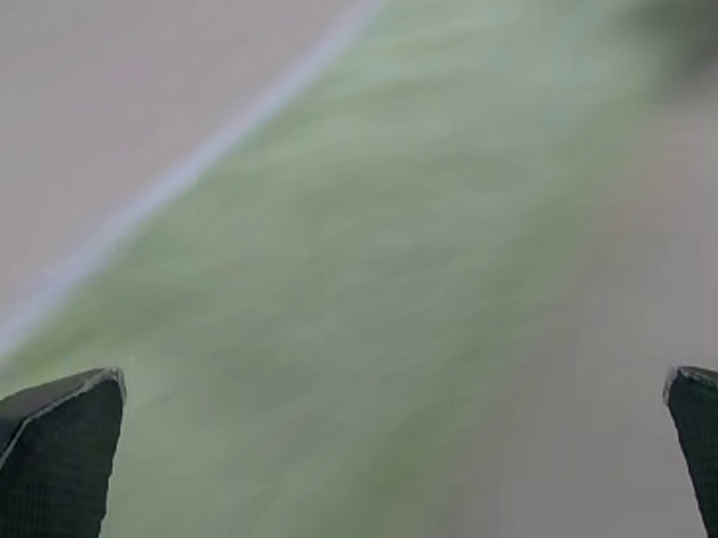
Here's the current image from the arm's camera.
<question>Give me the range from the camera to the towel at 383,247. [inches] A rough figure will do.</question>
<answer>8 in</answer>
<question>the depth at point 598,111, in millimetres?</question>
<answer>236 mm</answer>
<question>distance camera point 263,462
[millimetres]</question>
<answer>165 mm</answer>
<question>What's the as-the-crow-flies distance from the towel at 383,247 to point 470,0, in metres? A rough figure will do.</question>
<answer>0.13 m</answer>
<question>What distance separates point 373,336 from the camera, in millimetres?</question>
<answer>186 mm</answer>
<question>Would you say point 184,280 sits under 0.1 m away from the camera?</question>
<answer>no</answer>
